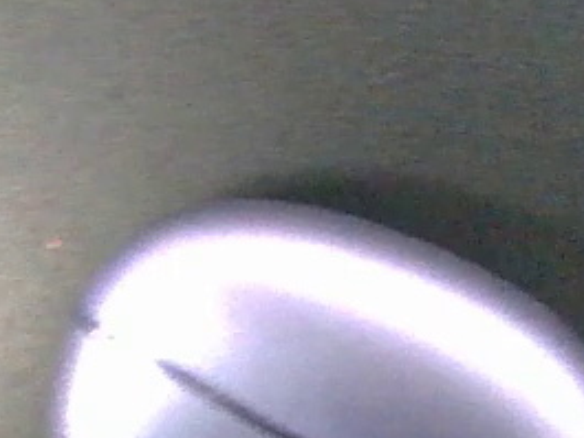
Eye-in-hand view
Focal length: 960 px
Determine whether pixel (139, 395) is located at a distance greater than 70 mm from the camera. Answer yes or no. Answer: yes
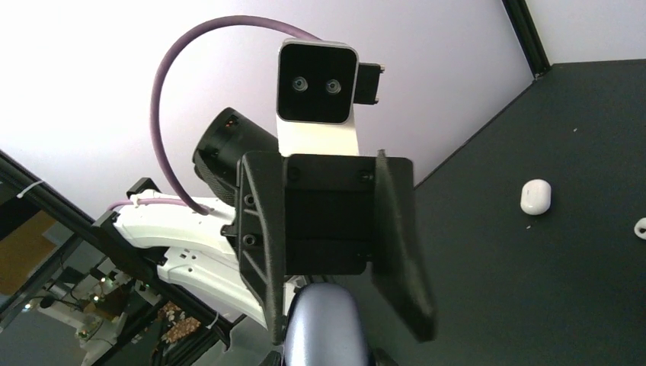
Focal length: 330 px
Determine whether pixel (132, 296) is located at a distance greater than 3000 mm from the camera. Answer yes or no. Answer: no
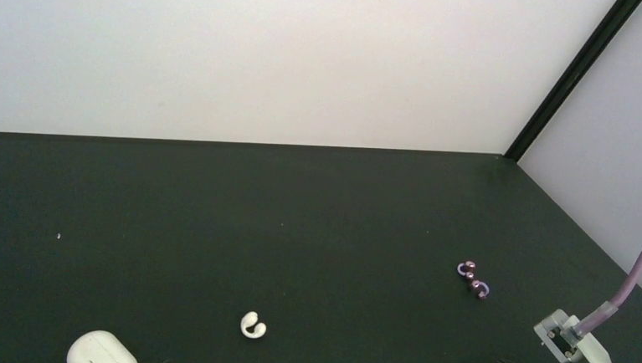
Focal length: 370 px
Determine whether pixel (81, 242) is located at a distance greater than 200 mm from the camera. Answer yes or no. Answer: yes
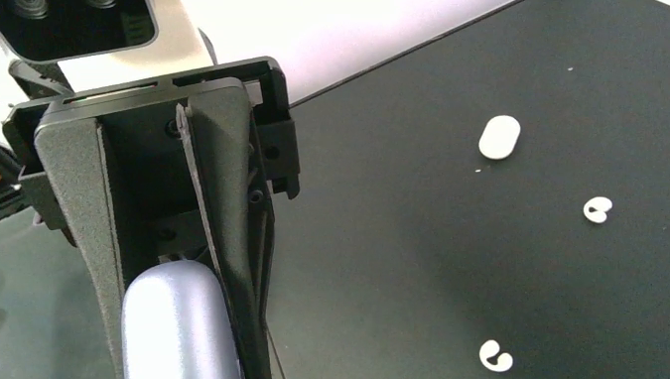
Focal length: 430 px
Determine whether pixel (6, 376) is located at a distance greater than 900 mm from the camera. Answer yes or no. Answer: no
